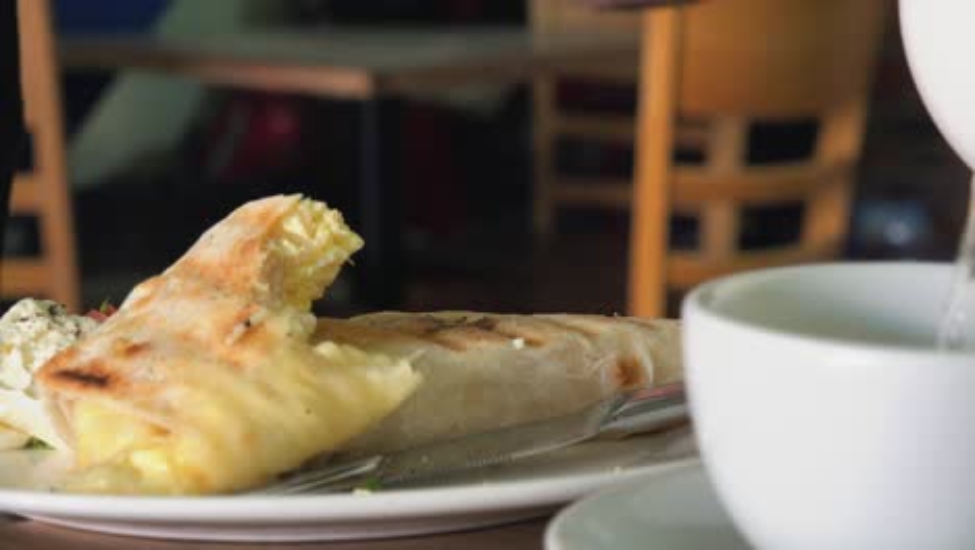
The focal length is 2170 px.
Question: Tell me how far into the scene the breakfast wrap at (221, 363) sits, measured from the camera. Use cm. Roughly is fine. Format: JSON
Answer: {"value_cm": 68}

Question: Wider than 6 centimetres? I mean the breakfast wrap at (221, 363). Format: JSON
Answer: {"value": true}

